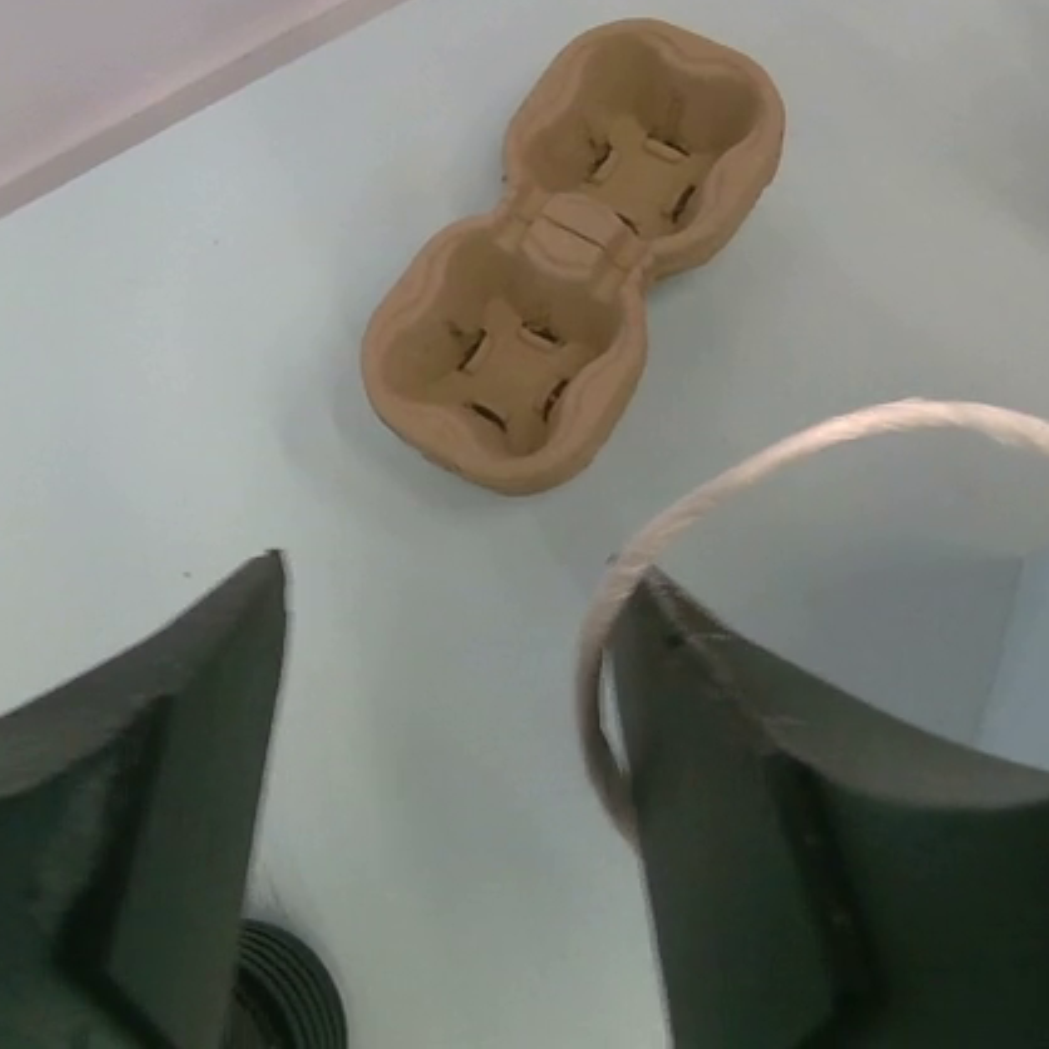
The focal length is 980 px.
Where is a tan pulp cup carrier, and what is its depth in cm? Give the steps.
Pixel: (505, 347)
Opposite edges: (433, 461), (712, 43)
Size in the image = sqrt((712 - 433)^2 + (461 - 43)^2) = 503 px
Physical size ≈ 21.2 cm
Distance from the camera = focal length * physical size / size in the image = 980 * 21.2 / 503 = 41.3 cm
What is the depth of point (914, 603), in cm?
39.4
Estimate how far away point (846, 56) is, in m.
0.467
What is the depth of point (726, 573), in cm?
41.2
